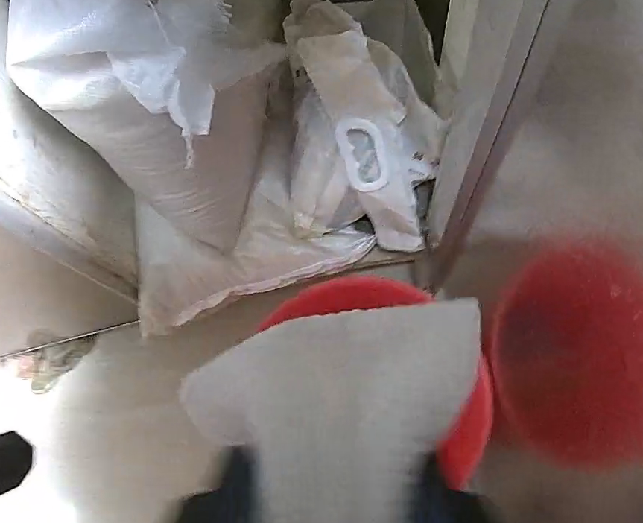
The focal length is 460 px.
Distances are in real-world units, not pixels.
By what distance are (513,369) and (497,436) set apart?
0.322ft

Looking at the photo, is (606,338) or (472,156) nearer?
(606,338)

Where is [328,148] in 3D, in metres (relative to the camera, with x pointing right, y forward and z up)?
(0.006, 0.440, 0.112)

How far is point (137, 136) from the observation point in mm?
339

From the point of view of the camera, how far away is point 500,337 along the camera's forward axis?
33.3 centimetres

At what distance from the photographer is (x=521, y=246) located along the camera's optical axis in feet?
0.865

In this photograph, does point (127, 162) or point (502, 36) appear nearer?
point (502, 36)

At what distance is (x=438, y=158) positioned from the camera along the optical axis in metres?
0.390

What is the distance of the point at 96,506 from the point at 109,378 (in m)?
0.209

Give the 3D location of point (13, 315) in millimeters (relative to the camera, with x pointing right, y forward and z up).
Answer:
(-408, 498, -54)

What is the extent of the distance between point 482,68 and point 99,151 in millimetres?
316

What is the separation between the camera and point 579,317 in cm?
19.9

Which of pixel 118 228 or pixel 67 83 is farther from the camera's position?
pixel 118 228

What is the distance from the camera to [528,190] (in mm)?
239

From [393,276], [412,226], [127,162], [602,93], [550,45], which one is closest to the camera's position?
[602,93]

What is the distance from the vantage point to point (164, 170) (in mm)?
393

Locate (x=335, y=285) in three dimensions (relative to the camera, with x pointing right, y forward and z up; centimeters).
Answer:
(1.2, 39.4, -2.1)

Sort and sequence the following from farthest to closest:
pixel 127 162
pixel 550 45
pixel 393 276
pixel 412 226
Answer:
1. pixel 393 276
2. pixel 412 226
3. pixel 127 162
4. pixel 550 45

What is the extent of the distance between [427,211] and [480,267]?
0.128 meters

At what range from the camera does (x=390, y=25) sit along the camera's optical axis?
12.89 inches

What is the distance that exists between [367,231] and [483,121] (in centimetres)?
28.5

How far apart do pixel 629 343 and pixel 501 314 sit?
0.168 meters

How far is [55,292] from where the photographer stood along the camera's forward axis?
1.520 ft
